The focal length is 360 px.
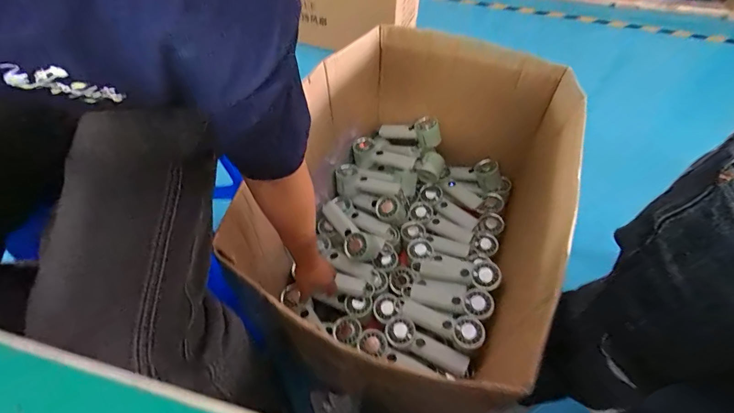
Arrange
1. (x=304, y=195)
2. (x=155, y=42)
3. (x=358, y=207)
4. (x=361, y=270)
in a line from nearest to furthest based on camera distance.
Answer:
1. (x=155, y=42)
2. (x=304, y=195)
3. (x=361, y=270)
4. (x=358, y=207)

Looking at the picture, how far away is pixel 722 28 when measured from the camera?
5.455 feet

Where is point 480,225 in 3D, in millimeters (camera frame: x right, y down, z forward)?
(298, 50, 956)

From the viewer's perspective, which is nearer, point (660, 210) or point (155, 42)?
point (155, 42)

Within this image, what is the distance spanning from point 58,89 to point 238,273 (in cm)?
26.8

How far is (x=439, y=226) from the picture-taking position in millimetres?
962

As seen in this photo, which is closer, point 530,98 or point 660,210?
point 660,210

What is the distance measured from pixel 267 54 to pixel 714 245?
0.337 m

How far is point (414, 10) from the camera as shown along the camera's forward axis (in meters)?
1.602

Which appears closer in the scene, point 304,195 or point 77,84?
point 77,84

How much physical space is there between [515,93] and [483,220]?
0.328 metres

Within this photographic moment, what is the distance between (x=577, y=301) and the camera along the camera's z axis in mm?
441

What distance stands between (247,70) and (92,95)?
0.442 feet

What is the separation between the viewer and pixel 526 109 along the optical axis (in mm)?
907

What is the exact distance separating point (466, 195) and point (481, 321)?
14.40 inches

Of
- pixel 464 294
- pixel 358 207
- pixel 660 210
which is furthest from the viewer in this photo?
pixel 358 207

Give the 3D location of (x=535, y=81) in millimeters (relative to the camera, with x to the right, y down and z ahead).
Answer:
(390, -290, 845)

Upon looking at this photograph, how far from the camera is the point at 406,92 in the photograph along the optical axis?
40.50 inches

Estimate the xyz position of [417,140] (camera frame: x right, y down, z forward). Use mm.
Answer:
(141, -183, 1017)

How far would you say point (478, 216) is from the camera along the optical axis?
97.5 cm

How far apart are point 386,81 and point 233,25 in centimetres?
80.0

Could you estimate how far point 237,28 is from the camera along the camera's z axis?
23.2 cm

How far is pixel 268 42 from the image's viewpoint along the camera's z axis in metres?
0.252
